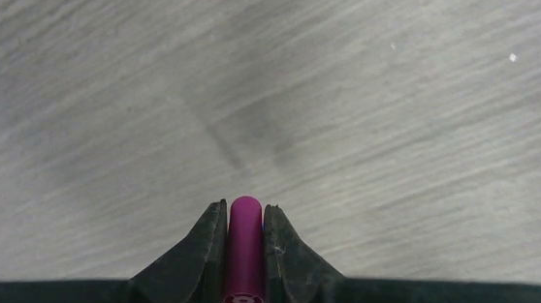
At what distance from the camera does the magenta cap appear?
~0.121 meters
